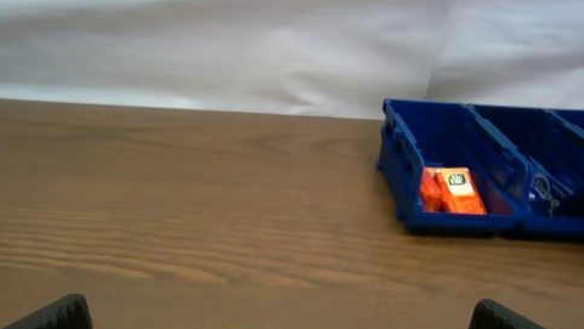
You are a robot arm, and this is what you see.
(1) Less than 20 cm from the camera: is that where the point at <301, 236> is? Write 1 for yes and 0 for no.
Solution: 0
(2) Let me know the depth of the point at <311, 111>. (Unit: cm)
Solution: 61.9
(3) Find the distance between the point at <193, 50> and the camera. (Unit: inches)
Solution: 22.5
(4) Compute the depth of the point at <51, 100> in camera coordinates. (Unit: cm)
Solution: 60.8
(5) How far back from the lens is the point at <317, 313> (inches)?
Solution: 11.7
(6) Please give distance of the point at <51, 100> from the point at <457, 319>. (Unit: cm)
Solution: 63.3
